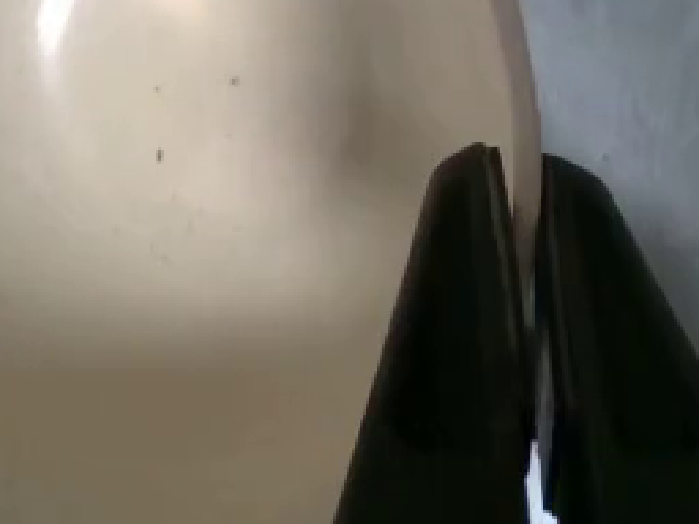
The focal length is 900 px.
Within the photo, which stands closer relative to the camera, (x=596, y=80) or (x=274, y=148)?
(x=274, y=148)

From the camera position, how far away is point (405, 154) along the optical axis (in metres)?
0.165

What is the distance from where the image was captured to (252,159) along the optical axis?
187 mm

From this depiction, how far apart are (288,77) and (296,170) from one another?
1.9 cm

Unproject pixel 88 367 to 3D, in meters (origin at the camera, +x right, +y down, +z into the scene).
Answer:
(-0.051, 0.021, 0.187)

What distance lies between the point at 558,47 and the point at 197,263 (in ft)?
1.805

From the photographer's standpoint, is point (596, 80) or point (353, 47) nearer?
point (353, 47)

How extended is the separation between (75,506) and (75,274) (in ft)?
0.161

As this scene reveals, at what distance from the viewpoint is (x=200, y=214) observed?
0.192 metres

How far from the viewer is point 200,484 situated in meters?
0.169

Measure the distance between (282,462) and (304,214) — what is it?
0.162 ft

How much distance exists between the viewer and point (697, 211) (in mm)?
647

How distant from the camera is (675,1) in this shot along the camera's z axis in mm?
644

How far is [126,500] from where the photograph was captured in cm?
16.9

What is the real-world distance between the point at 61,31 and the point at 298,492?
0.107 meters

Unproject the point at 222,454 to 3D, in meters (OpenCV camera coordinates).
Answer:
(-0.023, 0.035, 0.172)

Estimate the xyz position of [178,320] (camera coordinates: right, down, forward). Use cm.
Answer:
(-3.4, 1.2, 19.0)

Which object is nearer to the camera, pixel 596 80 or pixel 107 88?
pixel 107 88

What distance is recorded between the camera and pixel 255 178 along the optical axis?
0.614 feet

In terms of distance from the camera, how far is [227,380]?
0.181 m
